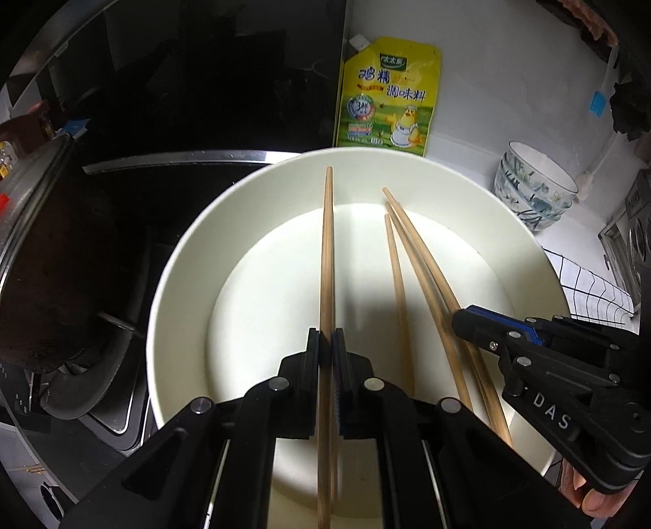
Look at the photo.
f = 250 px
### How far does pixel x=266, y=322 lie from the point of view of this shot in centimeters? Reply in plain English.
The depth is 16.8 centimeters.

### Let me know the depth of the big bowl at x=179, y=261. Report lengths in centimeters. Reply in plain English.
Roughly 12.7 centimeters.

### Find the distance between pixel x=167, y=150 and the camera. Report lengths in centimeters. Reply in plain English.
Around 28.9 centimeters.

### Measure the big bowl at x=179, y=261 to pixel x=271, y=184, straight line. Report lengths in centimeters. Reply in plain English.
They're about 8.7 centimeters apart.

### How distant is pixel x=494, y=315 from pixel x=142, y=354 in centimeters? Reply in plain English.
I'd say 24.2 centimeters.

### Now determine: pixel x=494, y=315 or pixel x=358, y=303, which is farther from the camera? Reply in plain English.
It would be pixel x=358, y=303.

